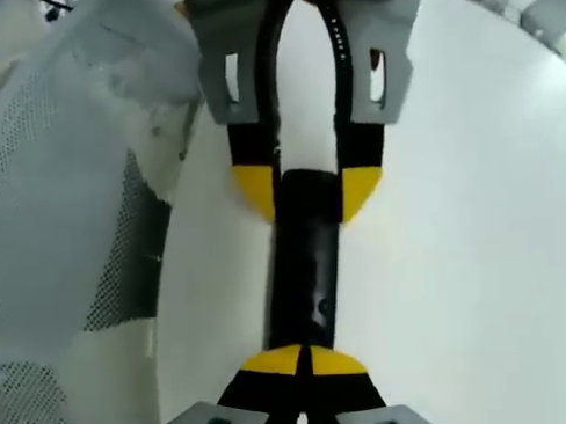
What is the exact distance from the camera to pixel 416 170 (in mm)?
163

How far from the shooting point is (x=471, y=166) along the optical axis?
161 millimetres

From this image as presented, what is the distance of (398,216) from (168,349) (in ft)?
0.600

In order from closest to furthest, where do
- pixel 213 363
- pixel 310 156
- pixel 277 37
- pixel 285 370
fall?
pixel 285 370, pixel 277 37, pixel 213 363, pixel 310 156

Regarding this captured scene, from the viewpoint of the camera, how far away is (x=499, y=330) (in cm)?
11.5

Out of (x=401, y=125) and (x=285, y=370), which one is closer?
(x=285, y=370)

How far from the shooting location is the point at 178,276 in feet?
0.502

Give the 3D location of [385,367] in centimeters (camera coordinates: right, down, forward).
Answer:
(6.3, 9.8, 12.2)

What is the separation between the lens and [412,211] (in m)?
0.153

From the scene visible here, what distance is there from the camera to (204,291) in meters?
0.148

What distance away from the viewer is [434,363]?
11.8 centimetres

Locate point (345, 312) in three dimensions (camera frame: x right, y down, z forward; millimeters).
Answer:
(37, 61, 137)

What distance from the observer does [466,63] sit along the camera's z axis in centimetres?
20.8

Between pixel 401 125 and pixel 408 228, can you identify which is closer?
pixel 408 228

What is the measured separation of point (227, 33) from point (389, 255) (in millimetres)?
153

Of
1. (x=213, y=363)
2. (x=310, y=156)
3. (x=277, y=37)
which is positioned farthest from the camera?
(x=310, y=156)

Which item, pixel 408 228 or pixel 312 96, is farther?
pixel 312 96

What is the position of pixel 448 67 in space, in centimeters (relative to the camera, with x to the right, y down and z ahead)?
(18.9, -17.5, 20.3)

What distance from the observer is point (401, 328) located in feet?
0.424

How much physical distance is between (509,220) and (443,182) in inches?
2.99

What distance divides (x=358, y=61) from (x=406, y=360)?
0.169 meters

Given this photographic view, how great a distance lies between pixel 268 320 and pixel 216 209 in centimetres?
8.2

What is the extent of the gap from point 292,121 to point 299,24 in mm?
171
